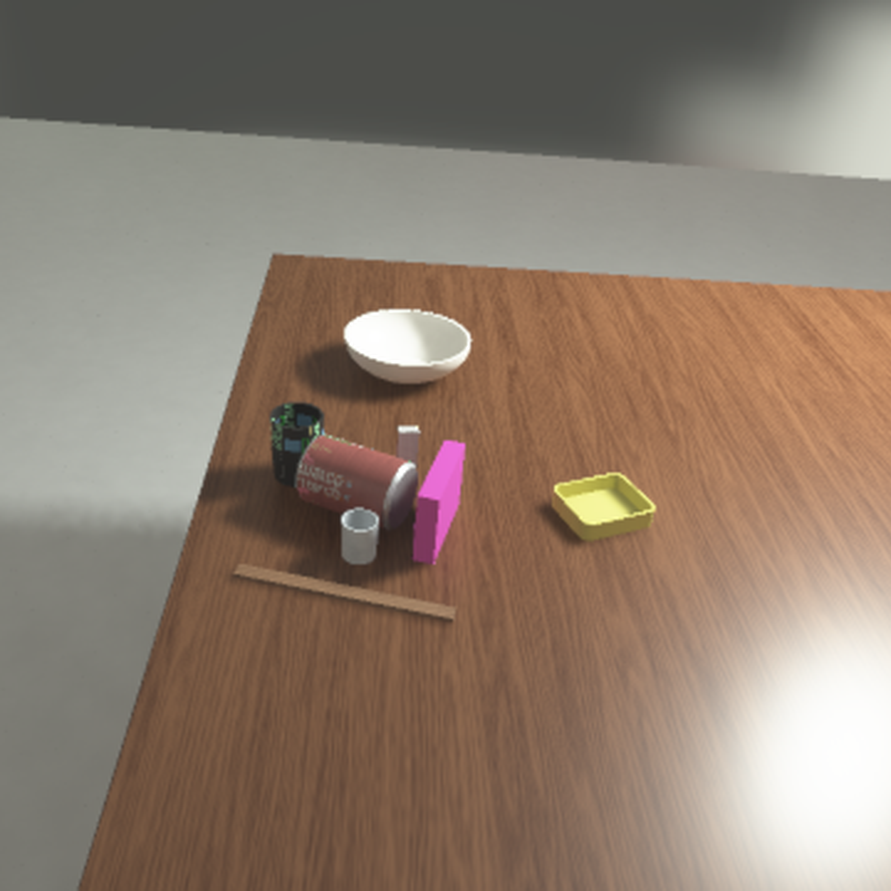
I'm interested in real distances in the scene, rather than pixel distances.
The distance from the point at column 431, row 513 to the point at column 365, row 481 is 0.082 m.
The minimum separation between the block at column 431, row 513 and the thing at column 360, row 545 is 0.036 m.
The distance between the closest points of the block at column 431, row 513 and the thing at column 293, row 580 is 0.062 m.
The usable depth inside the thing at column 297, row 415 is 0.075 m.
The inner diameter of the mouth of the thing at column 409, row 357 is 0.162 m.
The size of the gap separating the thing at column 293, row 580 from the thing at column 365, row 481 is 0.082 m.
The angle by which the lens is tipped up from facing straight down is 58 degrees.
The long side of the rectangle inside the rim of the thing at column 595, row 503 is 0.087 m.
